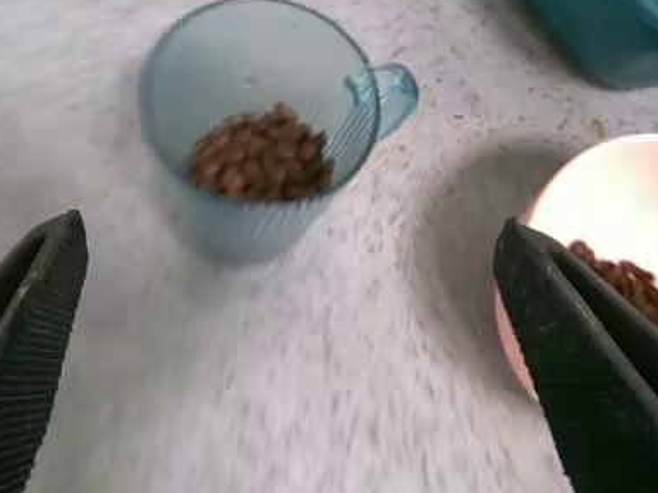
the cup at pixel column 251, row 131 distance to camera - 25 cm
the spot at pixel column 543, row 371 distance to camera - 11 cm
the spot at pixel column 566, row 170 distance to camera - 25 cm
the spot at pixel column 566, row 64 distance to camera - 36 cm
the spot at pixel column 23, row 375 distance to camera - 8 cm
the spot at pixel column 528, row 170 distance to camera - 34 cm
